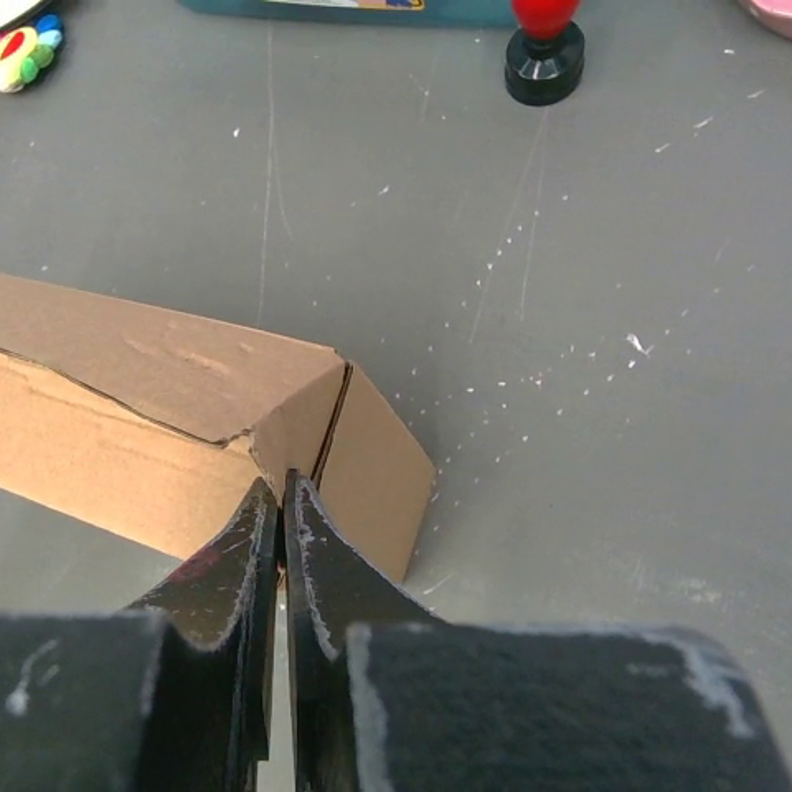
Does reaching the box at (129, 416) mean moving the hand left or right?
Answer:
left
